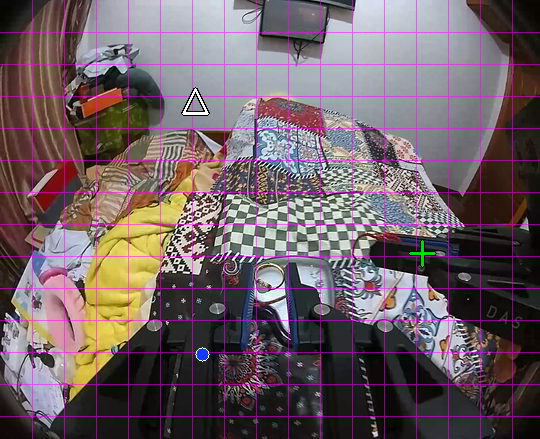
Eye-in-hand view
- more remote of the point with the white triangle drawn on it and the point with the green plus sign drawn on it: The point with the white triangle drawn on it
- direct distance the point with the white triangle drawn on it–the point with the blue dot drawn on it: 1580 mm
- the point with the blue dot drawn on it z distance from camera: 53 mm
